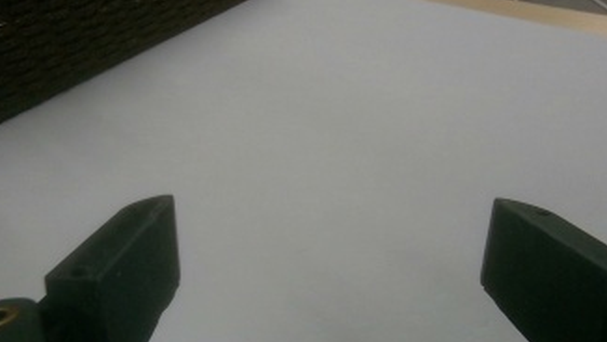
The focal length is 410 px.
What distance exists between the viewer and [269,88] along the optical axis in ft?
1.165

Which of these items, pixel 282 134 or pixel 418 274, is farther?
pixel 282 134

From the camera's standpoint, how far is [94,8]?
38.4 centimetres

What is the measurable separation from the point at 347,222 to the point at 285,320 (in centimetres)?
6.9

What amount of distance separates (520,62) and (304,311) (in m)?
0.283

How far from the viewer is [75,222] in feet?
0.855

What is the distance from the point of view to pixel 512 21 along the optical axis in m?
0.401

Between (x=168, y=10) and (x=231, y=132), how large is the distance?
8.24 inches

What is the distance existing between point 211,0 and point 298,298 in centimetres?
38.9

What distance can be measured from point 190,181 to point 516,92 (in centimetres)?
25.4

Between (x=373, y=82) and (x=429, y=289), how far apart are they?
0.640 feet

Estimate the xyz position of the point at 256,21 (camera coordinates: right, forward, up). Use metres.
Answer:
(-0.054, 0.462, 0.168)

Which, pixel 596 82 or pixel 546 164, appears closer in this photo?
pixel 546 164

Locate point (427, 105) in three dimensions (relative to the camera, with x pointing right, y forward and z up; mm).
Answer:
(95, 314, 50)

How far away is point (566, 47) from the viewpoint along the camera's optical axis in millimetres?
358

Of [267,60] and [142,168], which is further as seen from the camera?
[267,60]

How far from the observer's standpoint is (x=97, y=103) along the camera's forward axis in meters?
0.368

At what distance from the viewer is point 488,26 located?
0.398 m

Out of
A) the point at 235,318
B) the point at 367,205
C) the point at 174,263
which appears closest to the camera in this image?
the point at 174,263

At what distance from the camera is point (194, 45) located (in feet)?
1.410

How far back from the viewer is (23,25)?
0.345 m

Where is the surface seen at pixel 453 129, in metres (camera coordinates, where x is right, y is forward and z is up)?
(0.106, 0.291, 0.029)

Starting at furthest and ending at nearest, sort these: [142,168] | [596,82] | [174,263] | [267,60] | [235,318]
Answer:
[267,60], [596,82], [142,168], [235,318], [174,263]
